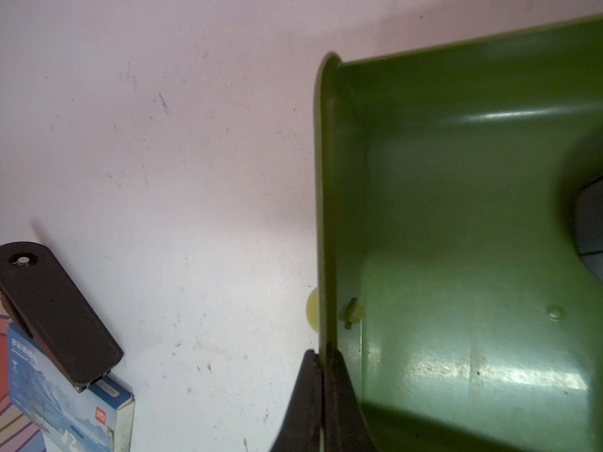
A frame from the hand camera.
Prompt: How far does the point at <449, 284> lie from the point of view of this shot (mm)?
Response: 125 mm

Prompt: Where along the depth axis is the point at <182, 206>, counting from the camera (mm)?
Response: 204 mm

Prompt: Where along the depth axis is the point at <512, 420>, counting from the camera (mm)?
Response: 121 mm

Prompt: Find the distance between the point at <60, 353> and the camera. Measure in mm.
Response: 236 mm

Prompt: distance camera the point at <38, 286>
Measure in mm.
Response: 261 mm

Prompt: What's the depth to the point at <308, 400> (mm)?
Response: 69 mm

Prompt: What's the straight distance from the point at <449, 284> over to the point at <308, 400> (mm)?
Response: 94 mm

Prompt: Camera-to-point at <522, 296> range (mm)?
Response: 112 mm

